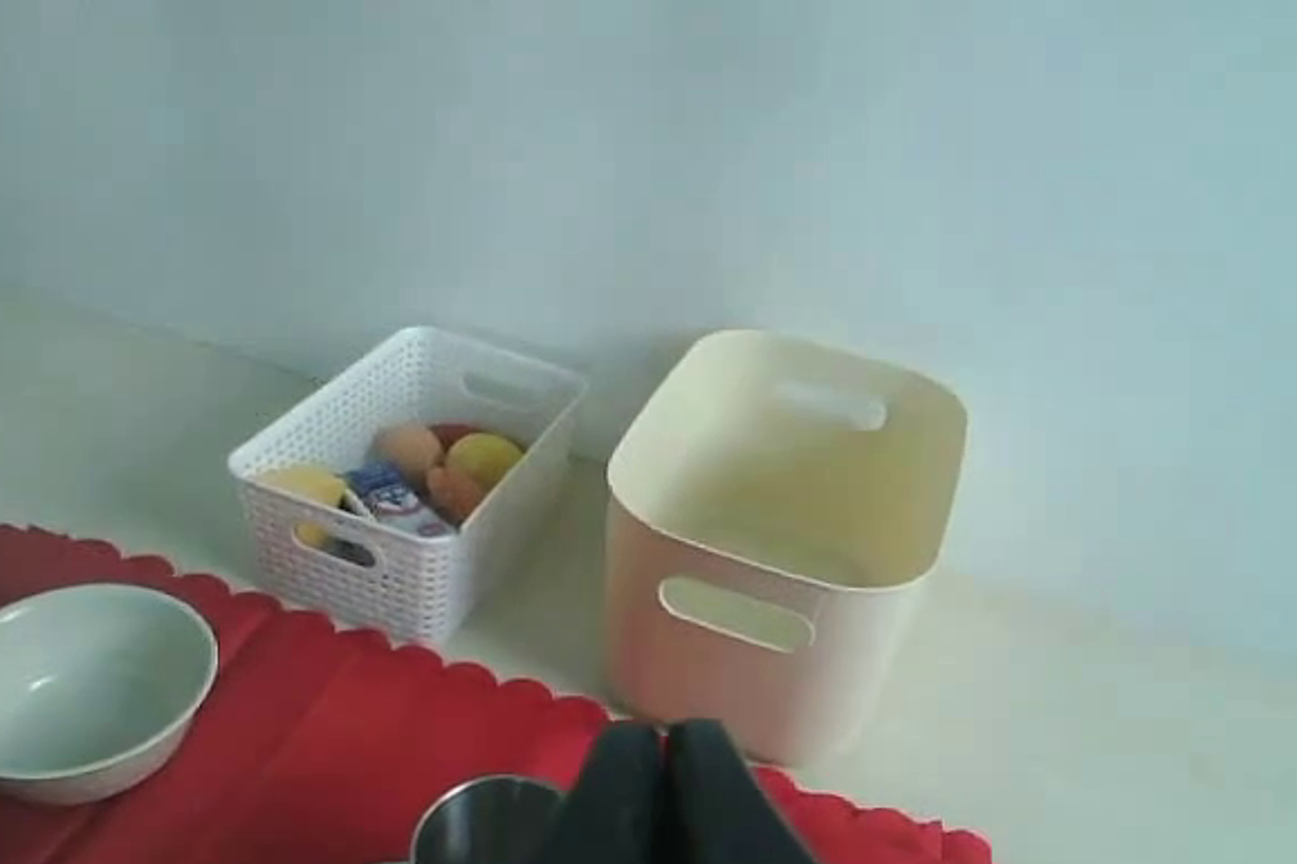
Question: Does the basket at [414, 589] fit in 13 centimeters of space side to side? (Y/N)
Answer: N

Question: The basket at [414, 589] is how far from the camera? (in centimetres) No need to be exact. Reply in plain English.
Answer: Roughly 63 centimeters from the viewpoint.

